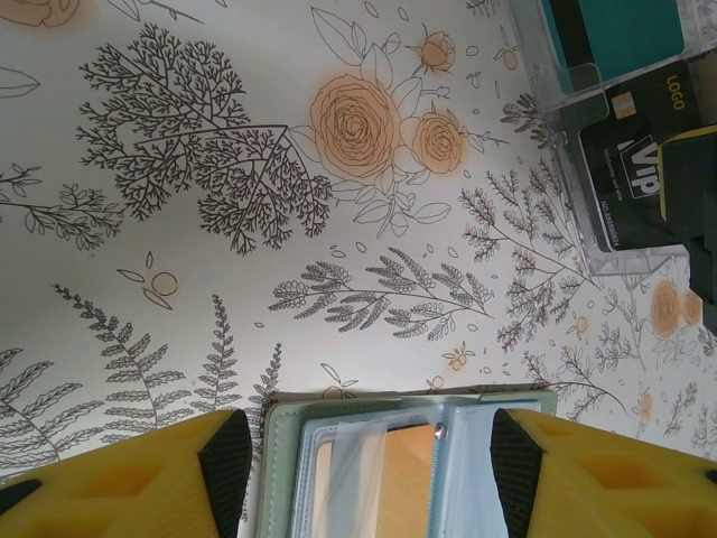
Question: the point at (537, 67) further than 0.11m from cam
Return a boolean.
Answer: True

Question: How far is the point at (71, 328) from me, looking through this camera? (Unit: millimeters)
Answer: The camera is 123mm from the point at (71, 328).

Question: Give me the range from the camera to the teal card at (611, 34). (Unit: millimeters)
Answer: Roughly 200mm from the viewpoint.

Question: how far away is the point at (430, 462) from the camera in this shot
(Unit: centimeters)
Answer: It's roughly 17.9cm from the lens.

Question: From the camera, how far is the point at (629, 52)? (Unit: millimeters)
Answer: Maybe 199mm.

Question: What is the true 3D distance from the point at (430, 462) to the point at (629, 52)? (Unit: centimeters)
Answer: About 20.4cm, straight-line.

